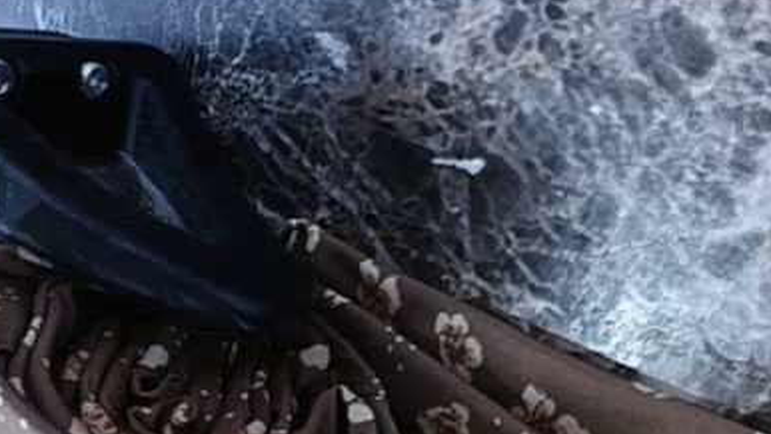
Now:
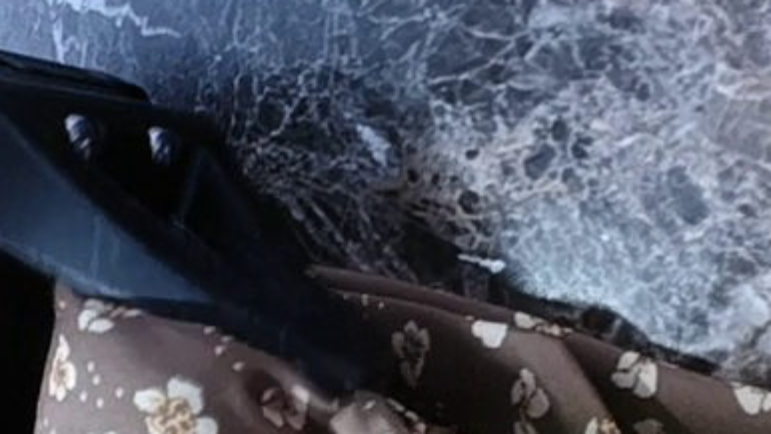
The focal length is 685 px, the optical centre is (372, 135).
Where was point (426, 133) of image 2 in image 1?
[386, 24]
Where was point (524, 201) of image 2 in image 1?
[498, 81]
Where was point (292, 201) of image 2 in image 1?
[258, 131]
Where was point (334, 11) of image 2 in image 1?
out of view
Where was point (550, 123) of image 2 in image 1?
out of view
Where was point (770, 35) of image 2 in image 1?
out of view
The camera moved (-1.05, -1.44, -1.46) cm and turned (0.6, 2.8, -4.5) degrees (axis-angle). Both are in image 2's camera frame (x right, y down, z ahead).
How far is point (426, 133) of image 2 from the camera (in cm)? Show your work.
Same point in image 1: (386, 24)
Lens distortion: small
Without the rotation = (386, 24) rotated by (-0.6, -2.8, 4.5) degrees = (361, 31)
Disparity in y = 31 - 133 = -102 px
Pixels from centre = 31 - 135 = -104 px
Depth = (focal length × move down - pixels from centre × move ahead) / disparity = (685 × (-1.44) - (-104) × (-1.46)) / (-102) = (-986.4 - 151.84) / (-102) = -1138.24 / (-102) = 11.2 cm
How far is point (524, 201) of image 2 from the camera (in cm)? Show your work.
Same point in image 1: (498, 81)
Lens distortion: small
Without the rotation = (498, 81) rotated by (-0.6, -2.8, 4.5) degrees = (467, 97)
Disparity in y = 97 - 201 = -104 px
Pixels from centre = 97 - 135 = -38 px
Depth = (focal length × move down - pixels from centre × move ahead) / disparity = (685 × (-1.44) - (-38) × (-1.46)) / (-104) = (-986.4 - 55.48) / (-104) = -1041.88 / (-104) = 10.0 cm
